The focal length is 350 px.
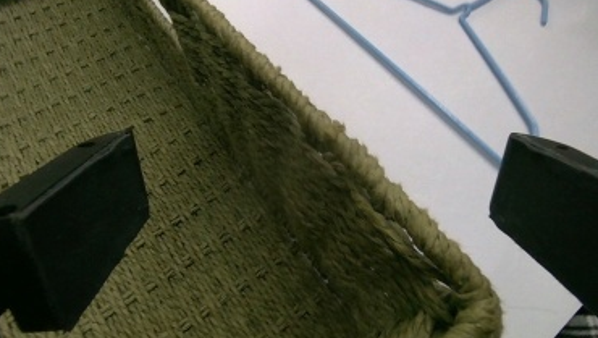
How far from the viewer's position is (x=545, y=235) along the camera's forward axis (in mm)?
75

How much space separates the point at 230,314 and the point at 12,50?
10.02 inches

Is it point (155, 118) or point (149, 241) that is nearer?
point (149, 241)

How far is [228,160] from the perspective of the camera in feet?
0.731

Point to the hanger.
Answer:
[409,80]

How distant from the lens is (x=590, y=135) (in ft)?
0.849

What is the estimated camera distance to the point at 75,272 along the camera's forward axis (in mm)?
63

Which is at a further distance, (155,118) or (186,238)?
(155,118)

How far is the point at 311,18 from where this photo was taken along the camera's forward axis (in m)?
0.305

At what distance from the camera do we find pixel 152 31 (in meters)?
0.261

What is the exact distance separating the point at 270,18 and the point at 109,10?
0.436ft

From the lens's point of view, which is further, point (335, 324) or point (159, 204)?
point (159, 204)

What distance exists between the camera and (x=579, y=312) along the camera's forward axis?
200mm

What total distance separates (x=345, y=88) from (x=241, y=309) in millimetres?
170

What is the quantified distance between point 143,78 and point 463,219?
9.34 inches

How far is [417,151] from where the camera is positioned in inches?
9.35

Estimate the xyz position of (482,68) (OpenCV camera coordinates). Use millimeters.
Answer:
(150, -82, 287)

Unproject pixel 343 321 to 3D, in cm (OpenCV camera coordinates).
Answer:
(2.3, 7.8, 17.7)
